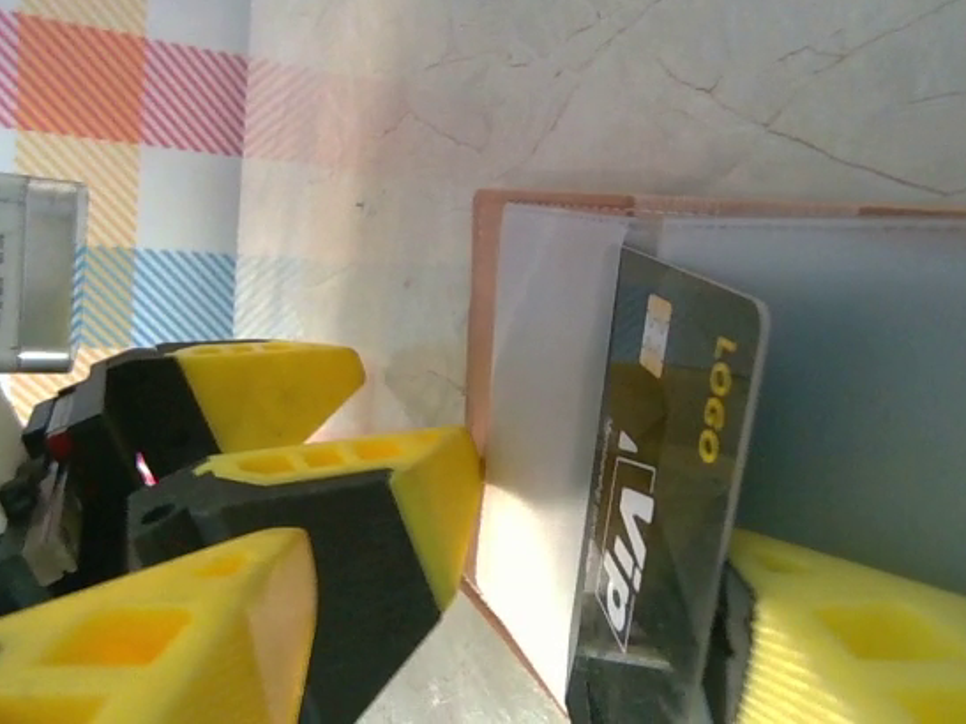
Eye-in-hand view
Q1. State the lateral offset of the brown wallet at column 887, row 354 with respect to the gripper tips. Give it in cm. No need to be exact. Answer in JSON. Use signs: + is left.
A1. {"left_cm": -5}

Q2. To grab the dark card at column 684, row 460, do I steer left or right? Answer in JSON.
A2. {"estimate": "right"}

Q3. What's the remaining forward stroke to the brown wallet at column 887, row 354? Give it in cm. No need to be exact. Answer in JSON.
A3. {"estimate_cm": 1}

